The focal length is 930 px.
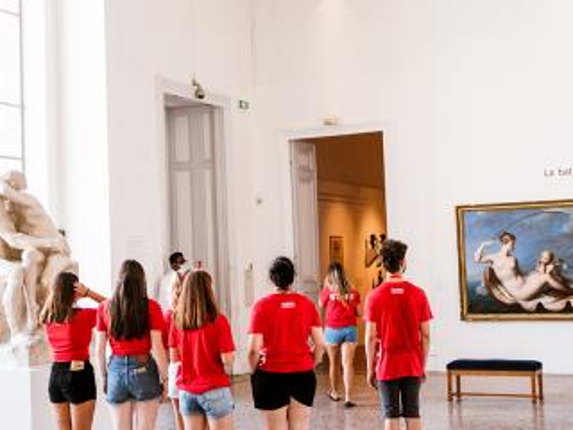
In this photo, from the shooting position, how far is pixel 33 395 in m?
8.18

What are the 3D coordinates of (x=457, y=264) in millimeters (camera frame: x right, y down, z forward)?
(2782, 804, 15464)

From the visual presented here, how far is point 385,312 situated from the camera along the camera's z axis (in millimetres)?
6875

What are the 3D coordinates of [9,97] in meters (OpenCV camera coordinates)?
(-4.01, -1.70, 13.29)

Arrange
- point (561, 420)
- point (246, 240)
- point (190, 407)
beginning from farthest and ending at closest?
point (246, 240), point (561, 420), point (190, 407)

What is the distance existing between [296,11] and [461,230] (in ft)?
16.2

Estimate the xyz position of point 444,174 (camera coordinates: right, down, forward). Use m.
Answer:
(2.62, -0.67, 15.69)

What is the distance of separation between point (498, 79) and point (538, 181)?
5.84 ft

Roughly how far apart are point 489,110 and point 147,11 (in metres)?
5.72

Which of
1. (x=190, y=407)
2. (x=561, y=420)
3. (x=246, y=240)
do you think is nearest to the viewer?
(x=190, y=407)

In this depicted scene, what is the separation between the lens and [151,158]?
14.1 m

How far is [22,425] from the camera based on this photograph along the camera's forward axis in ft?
26.8

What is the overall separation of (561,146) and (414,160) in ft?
7.75

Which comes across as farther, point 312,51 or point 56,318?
point 312,51

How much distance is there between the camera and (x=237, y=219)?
16.3m

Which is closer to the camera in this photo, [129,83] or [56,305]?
[56,305]

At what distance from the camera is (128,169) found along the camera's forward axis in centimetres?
1361

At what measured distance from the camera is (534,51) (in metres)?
15.1

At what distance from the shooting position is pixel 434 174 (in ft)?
51.7

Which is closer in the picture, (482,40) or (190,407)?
(190,407)

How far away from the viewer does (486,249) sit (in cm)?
1529

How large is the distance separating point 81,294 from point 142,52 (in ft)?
24.2

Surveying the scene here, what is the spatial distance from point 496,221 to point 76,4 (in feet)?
24.2
